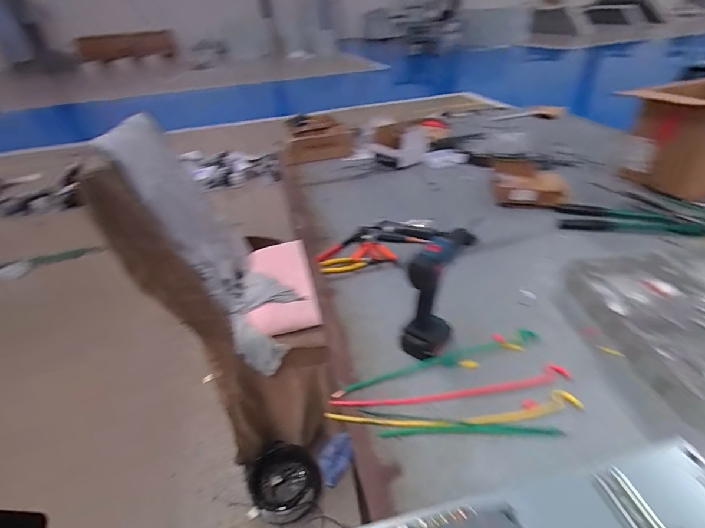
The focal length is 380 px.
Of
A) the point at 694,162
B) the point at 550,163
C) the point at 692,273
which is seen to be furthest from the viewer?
the point at 550,163

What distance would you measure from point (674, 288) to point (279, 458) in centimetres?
106.1

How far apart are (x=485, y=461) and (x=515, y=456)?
43 millimetres

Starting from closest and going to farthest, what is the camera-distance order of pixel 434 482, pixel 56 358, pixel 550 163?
pixel 434 482, pixel 550 163, pixel 56 358

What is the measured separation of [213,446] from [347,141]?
1.242 m

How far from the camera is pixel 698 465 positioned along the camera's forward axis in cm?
48.6

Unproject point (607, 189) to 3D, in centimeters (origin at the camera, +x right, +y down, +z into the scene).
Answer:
(77.5, -22.7, 114.4)

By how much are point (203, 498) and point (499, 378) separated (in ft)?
3.038

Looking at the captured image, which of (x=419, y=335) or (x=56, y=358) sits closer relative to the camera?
(x=419, y=335)

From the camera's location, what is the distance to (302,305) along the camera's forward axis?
1.023 meters

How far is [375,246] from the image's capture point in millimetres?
947

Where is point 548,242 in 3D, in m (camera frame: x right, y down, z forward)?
(0.497, -0.055, 0.954)

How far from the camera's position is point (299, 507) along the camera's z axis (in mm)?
1016

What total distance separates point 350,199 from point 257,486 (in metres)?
0.912

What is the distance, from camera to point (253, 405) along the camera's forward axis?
3.446 feet

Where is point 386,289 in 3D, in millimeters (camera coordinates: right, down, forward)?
(76, 58, 844)

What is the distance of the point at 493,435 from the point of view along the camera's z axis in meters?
0.547

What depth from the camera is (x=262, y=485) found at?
109.0cm

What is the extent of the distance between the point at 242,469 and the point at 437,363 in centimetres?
78.5

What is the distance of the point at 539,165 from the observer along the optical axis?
1.264 meters

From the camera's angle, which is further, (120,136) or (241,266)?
(241,266)

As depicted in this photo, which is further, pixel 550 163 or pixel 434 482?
pixel 550 163

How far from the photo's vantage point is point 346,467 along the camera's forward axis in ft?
2.089
